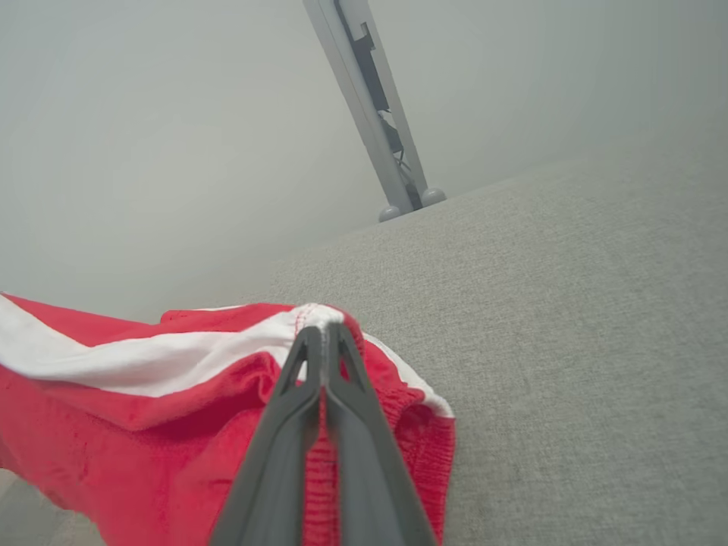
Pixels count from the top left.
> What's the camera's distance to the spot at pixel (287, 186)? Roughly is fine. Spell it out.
sixty-six centimetres
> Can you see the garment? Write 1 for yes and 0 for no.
1
